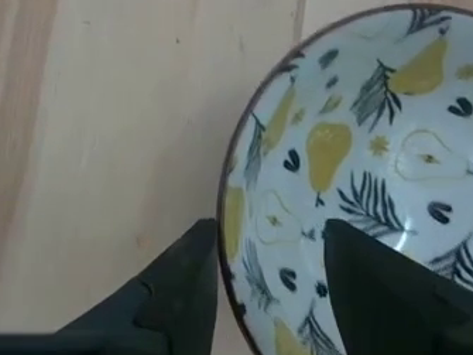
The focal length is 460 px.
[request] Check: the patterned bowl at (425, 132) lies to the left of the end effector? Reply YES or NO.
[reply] NO
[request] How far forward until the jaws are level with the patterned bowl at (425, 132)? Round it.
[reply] about 4 cm
